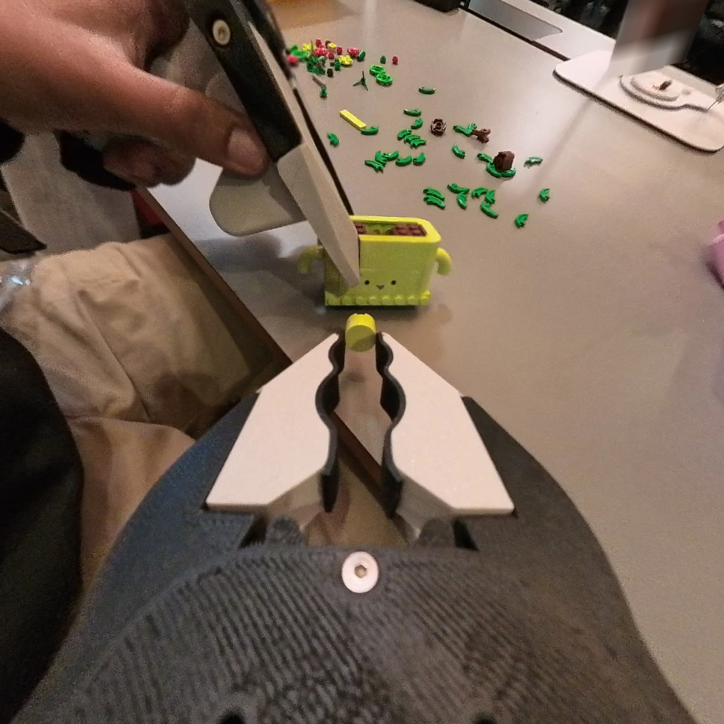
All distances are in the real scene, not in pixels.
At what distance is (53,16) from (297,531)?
0.186 meters

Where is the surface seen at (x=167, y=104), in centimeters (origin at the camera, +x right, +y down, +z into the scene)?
(-7.4, -9.8, 11.6)

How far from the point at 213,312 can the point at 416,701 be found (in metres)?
0.290

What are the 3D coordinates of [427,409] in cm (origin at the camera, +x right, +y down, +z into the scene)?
(1.9, 1.4, 8.9)

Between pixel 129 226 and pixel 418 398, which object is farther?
pixel 129 226

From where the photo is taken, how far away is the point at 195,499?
0.212 ft

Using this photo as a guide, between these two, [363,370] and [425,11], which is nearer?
[363,370]

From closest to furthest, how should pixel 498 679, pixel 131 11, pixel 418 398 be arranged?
pixel 498 679 → pixel 418 398 → pixel 131 11

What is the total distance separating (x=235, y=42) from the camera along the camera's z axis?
101mm

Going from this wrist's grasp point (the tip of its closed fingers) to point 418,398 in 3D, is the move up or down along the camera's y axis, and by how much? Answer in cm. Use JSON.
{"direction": "down", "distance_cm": 2.6}

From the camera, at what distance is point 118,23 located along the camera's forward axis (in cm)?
11.4

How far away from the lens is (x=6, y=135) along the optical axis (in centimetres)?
13.4

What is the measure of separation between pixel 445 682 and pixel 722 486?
0.229 m

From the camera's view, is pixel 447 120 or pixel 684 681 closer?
pixel 684 681

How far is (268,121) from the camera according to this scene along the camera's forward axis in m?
0.117

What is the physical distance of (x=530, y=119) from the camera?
342 millimetres

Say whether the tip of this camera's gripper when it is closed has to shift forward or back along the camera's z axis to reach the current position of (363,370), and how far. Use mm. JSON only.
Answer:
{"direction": "forward", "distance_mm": 25}

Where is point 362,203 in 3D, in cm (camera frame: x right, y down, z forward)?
(0.0, -12.9, 24.6)

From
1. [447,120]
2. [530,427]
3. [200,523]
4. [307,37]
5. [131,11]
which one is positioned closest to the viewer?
[200,523]

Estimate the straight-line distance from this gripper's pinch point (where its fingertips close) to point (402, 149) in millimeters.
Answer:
234

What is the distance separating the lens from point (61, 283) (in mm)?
234

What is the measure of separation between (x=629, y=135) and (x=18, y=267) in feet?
2.037

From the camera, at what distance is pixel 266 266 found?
20.6cm

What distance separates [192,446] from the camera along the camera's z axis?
0.252 ft

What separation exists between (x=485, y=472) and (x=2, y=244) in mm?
386

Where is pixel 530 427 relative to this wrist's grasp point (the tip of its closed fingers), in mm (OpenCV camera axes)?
(96, 51, 20)

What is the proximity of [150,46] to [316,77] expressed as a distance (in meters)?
0.267
